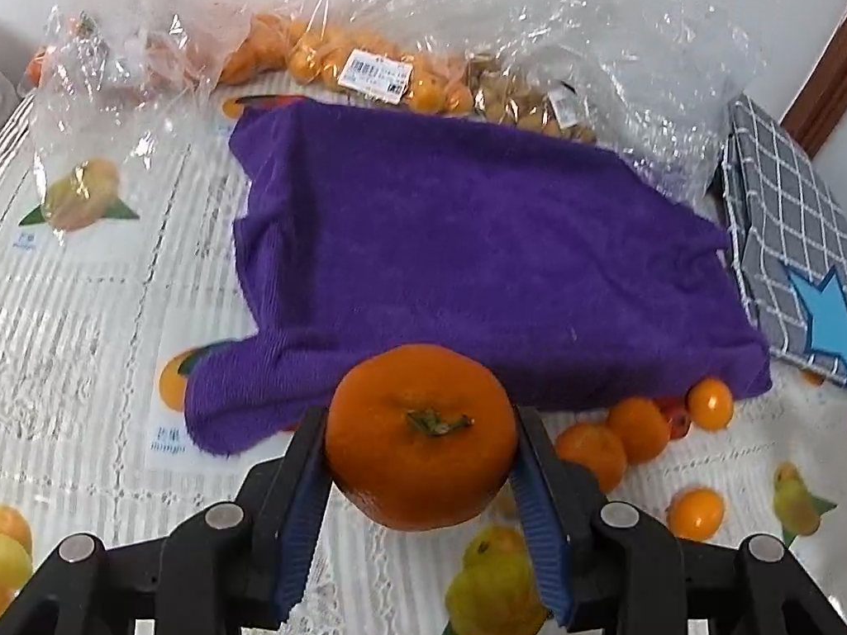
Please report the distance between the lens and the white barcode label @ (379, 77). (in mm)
410
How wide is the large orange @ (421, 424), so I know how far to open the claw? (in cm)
4.0
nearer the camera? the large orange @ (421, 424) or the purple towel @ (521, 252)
large orange
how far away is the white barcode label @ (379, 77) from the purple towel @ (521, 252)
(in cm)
19.9
